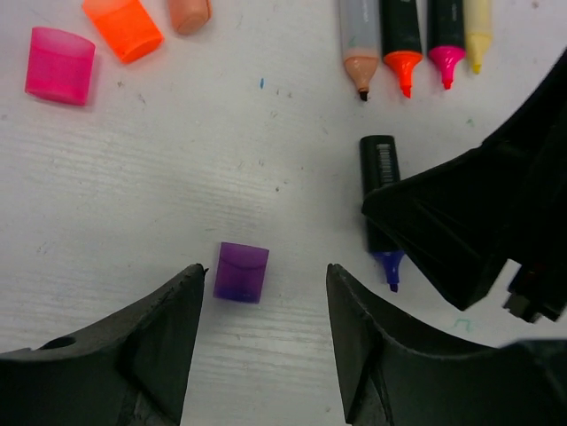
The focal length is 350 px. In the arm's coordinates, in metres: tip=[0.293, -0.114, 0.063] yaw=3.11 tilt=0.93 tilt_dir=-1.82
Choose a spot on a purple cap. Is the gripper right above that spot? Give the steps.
Purple cap: at (241, 270)
Going straight down, the gripper lands at: (251, 265)
Gap right in the picture ~ -0.005 m
Gap up in the picture ~ -0.002 m
Picture right, in the arm's axes = (cos(yaw), sin(yaw)) = (cos(3.11), sin(3.11)) = (-1.000, 0.032)
Picture up, in the arm's axes = (-sin(yaw), cos(yaw)) = (-0.032, -1.000)
Move = gap right * picture right + gap up * picture up = -0.005 * (-1.000, 0.032) + (-0.002) * (-0.032, -1.000) = (0.005, 0.002) m
Goal = tip + move = (0.293, -0.114) + (0.005, 0.002) = (0.298, -0.112) m
Length of the move = sqrt(0.005**2 + 0.002**2) = 0.005 m
Lined up (within 0.02 m)? 0.005 < 0.02, so yes
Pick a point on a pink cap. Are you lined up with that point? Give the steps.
Pink cap: at (62, 57)
Going straight down, the gripper lands at: (251, 265)
Gap right in the picture ~ -0.093 m
Gap up in the picture ~ 0.100 m
Picture right, in the arm's axes = (cos(yaw), sin(yaw)) = (cos(3.11), sin(3.11)) = (-1.000, 0.032)
Picture up, in the arm's axes = (-sin(yaw), cos(yaw)) = (-0.032, -1.000)
Move = gap right * picture right + gap up * picture up = -0.093 * (-1.000, 0.032) + 0.100 * (-0.032, -1.000) = (0.090, -0.103) m
Goal = tip + move = (0.293, -0.114) + (0.090, -0.103) = (0.383, -0.217) m
Length of the move = sqrt(0.090**2 + (-0.103)**2) = 0.137 m
Lined up (within 0.02 m)? 0.137 >= 0.02, so no
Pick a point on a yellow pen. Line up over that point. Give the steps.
Yellow pen: at (475, 49)
Going straight down, the gripper lands at: (251, 265)
Gap right in the picture ~ 0.160 m
Gap up in the picture ~ 0.149 m
Picture right, in the arm's axes = (cos(yaw), sin(yaw)) = (cos(3.11), sin(3.11)) = (-1.000, 0.032)
Picture up, in the arm's axes = (-sin(yaw), cos(yaw)) = (-0.032, -1.000)
Move = gap right * picture right + gap up * picture up = 0.160 * (-1.000, 0.032) + 0.149 * (-0.032, -1.000) = (-0.165, -0.144) m
Goal = tip + move = (0.293, -0.114) + (-0.165, -0.144) = (0.128, -0.258) m
Length of the move = sqrt((-0.165)**2 + (-0.144)**2) = 0.219 m
Lined up before moving (within 0.02 m)? 0.219 >= 0.02, so no
